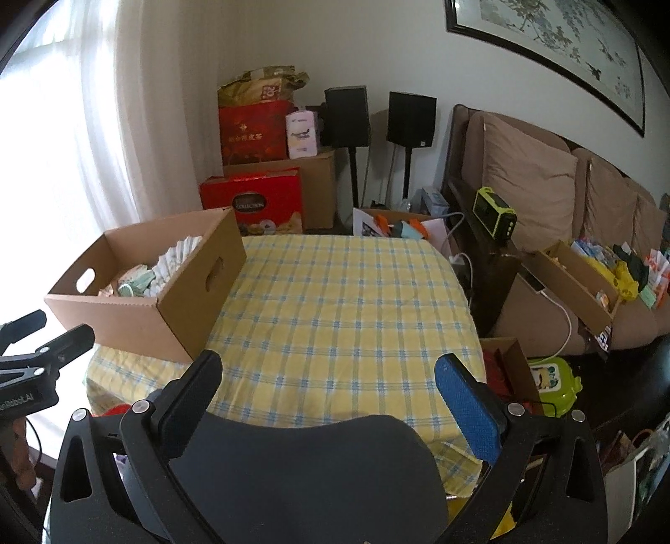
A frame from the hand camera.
The nearer to the camera, of pixel 500,104 and pixel 500,369, is pixel 500,369.
Of pixel 326,388 and pixel 282,112, the one farther from the camera is pixel 282,112.
As for pixel 411,286 and pixel 479,468, the farther away is pixel 411,286.
